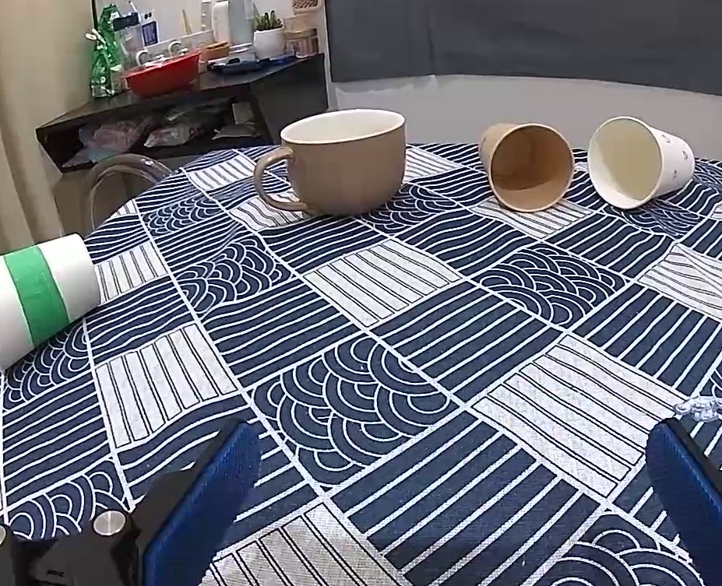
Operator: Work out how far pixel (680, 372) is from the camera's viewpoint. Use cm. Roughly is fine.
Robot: roughly 19 centimetres
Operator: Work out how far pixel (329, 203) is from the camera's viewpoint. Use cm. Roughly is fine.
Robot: roughly 36 centimetres
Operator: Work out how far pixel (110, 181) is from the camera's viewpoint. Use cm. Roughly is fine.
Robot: roughly 94 centimetres
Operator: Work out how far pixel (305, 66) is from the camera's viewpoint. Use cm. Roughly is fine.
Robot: roughly 92 centimetres
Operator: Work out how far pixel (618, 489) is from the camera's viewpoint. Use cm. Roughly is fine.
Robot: roughly 15 centimetres
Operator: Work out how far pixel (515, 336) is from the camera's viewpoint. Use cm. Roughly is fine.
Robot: roughly 24 centimetres
